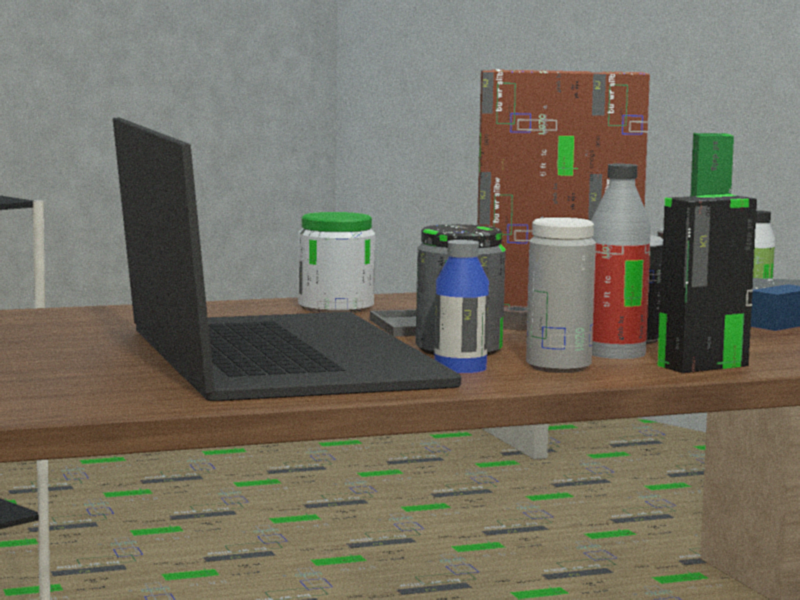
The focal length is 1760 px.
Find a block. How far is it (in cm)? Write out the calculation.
Position in the image: (776, 307)
Opposite edges: (775, 286), (775, 330)
Size in the image = 330 - 286 = 44 px
Physical size ≈ 5.1 cm
Distance = focal length * physical size / size in the image = 1760 * 5.1 / 44 = 204.0 cm
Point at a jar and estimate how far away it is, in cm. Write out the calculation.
Position in the image: (336, 262)
Opposite edges: (336, 212), (336, 311)
Size in the image = 311 - 212 = 99 px
Physical size ≈ 11.4 cm
Distance = focal length * physical size / size in the image = 1760 * 11.4 / 99 = 202.7 cm
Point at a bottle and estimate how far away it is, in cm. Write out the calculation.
Position in the image: (462, 310)
Opposite edges: (460, 372), (463, 240)
Size in the image = sqrt((463 - 460)^2 + (372 - 240)^2) = 132 px
Physical size ≈ 12.7 cm
Distance = focal length * physical size / size in the image = 1760 * 12.7 / 132 = 169.3 cm
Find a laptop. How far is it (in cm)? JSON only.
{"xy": [237, 341], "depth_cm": 176.9}
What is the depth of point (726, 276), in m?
1.721
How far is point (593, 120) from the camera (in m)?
1.936
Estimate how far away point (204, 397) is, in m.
1.562
